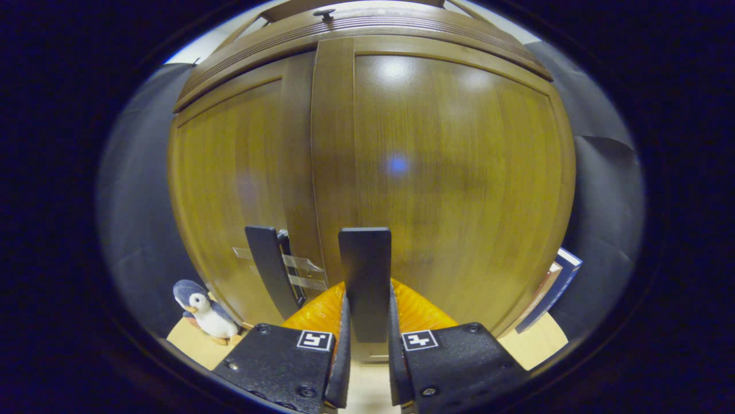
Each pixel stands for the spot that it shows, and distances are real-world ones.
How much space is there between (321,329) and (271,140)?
0.540 ft

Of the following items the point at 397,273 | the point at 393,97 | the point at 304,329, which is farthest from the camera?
the point at 397,273

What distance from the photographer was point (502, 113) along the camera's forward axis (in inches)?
4.17

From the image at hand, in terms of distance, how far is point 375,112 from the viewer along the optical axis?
123 mm

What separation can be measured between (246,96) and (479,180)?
0.801 ft

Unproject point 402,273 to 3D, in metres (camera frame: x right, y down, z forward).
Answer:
(0.032, 0.067, 0.164)

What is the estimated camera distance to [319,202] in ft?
0.488

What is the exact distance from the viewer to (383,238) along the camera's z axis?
10.7 cm

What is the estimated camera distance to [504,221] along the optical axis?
0.457 feet

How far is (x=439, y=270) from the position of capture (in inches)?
6.28

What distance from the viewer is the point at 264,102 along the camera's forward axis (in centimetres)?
12.5

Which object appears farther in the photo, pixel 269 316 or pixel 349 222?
pixel 269 316

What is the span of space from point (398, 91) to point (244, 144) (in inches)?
5.89

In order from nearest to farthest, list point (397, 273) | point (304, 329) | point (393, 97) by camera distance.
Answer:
point (304, 329) → point (393, 97) → point (397, 273)

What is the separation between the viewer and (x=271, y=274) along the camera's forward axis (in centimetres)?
12.9

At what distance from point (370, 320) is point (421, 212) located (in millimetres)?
108

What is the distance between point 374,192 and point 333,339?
116 millimetres

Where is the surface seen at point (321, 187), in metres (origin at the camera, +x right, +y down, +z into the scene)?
(-0.038, -0.022, 0.145)

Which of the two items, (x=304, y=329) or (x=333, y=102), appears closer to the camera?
(x=304, y=329)

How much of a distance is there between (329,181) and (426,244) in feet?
0.334

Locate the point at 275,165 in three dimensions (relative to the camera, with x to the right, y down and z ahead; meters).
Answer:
(-0.082, -0.046, 0.143)

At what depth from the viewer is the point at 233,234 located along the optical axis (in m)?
0.172
